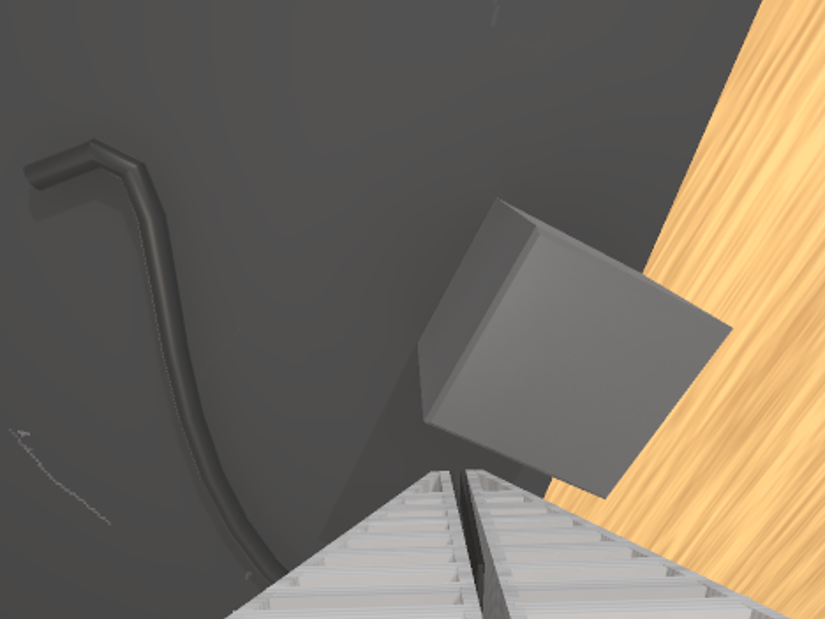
Find the left/right offset of the block at 557,353 relative to the tips of the gripper.
Right: 0.016 metres.
quick one: wrist camera frame, up or down for the fingers to point at the block at 557,353
Up.
Is it a move to the right to line the TCP up with pixel 36,108? Write 1 for yes and 0 for no.
0
Along the approach axis only, how far from the fingertips to pixel 94,11?
Approx. 0.035 metres.
Estimate how much forward motion is left before the fingertips draw level with pixel 609,94.
Approx. 0.035 metres.
which way to nudge the arm for pixel 94,11, left or right
Left.
Sideways and up-down adjustment to point the claw at pixel 609,94?
Right: 0.034 metres / up: 0.074 metres.
